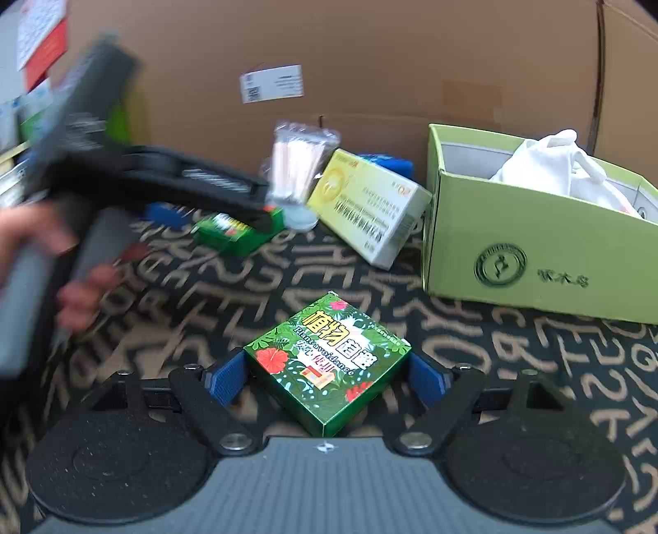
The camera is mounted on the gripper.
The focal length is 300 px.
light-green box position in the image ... (514, 247)
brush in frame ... No.
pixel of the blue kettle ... Not in frame.
